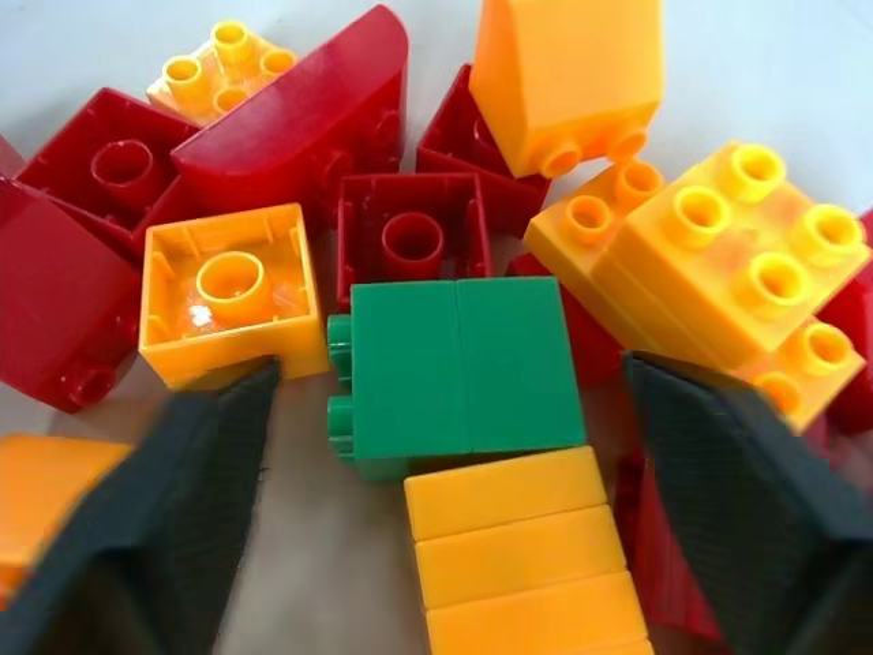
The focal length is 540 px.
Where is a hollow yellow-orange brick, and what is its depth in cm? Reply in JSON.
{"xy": [568, 71], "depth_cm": 9.6}
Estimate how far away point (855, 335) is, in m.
0.113
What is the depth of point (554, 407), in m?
0.093
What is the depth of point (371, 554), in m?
0.102
